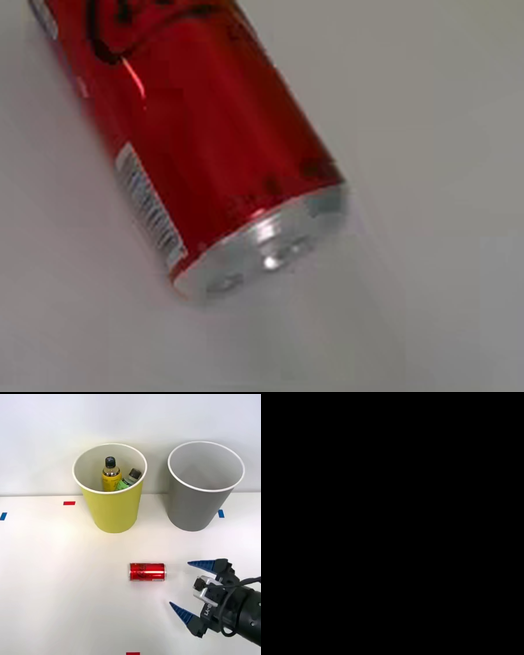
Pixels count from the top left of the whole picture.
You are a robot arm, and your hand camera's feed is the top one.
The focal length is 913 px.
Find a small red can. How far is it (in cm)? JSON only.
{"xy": [179, 89], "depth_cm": 22.5}
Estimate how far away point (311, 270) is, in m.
0.267
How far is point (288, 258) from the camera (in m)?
0.247
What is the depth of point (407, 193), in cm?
29.1
